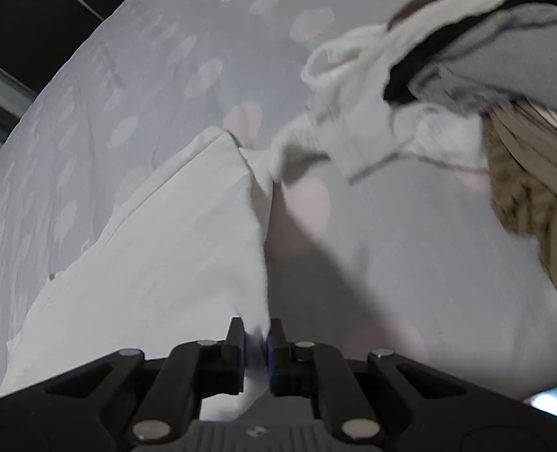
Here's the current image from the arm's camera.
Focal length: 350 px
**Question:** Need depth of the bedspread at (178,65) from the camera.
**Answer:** ~0.537 meters

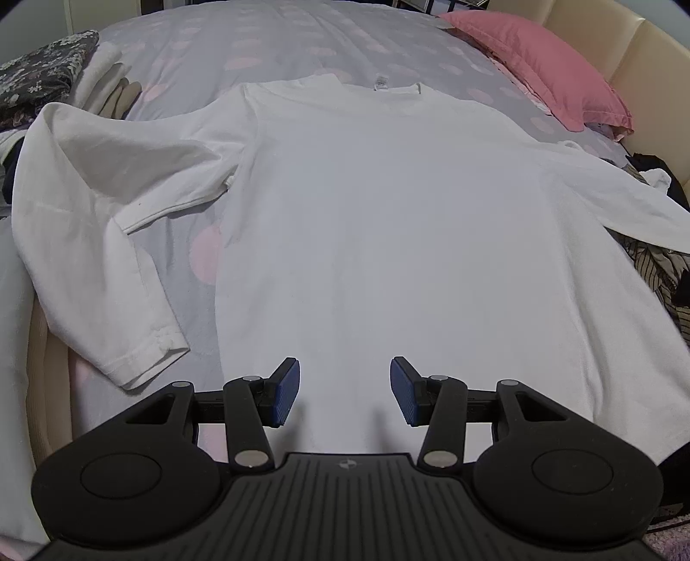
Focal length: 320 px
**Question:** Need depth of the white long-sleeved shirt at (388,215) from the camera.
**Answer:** ~0.305 meters

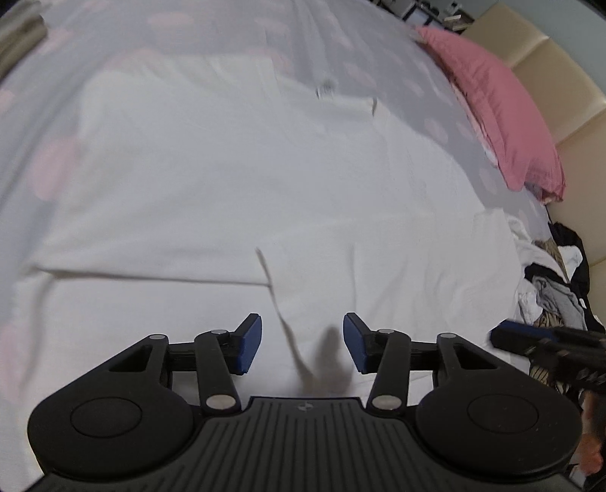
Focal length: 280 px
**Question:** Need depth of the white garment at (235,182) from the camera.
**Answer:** ~0.207 meters

